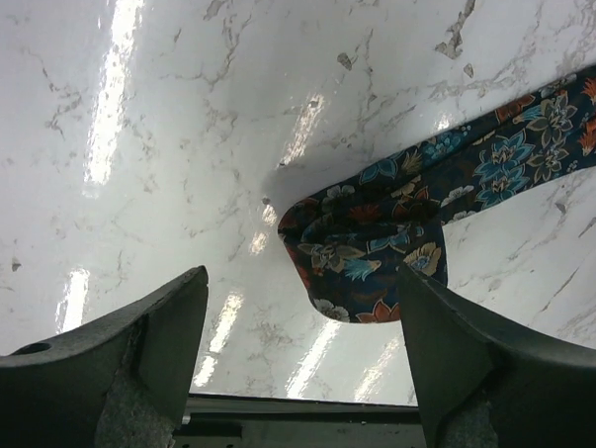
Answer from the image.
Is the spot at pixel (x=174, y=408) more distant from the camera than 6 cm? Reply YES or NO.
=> YES
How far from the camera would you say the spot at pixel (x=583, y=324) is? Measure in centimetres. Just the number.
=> 41
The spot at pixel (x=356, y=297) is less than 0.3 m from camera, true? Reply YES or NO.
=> YES
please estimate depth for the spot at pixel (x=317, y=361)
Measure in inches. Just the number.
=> 13
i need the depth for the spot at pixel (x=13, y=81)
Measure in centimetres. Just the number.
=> 18
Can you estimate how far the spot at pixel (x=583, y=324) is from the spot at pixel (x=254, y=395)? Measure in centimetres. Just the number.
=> 36
